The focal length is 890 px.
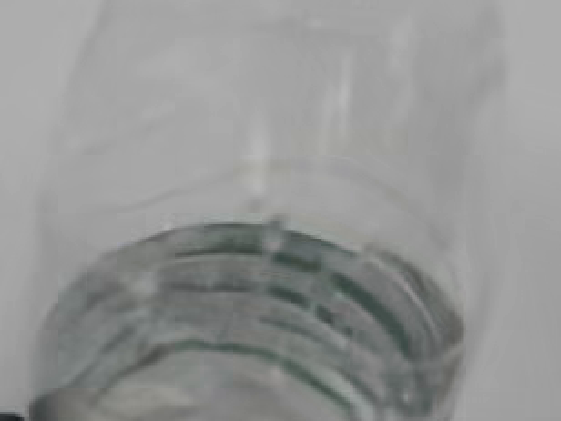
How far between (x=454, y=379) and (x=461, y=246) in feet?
0.18

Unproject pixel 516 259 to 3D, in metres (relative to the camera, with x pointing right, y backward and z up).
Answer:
(0.068, -0.259, -0.014)

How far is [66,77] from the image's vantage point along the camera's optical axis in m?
0.32

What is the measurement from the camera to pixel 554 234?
0.27m

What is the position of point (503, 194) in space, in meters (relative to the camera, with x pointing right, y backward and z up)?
(0.071, -0.282, 0.005)

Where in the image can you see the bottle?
(255, 334)

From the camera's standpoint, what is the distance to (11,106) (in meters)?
0.30

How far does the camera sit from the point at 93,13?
35.8cm

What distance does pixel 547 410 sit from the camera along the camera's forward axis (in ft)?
0.71

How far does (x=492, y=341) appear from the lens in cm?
23.3

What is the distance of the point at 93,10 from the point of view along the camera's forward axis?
361 mm

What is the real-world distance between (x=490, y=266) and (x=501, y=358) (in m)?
0.04

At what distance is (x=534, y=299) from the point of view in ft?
0.81

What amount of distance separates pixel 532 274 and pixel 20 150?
16.1 cm
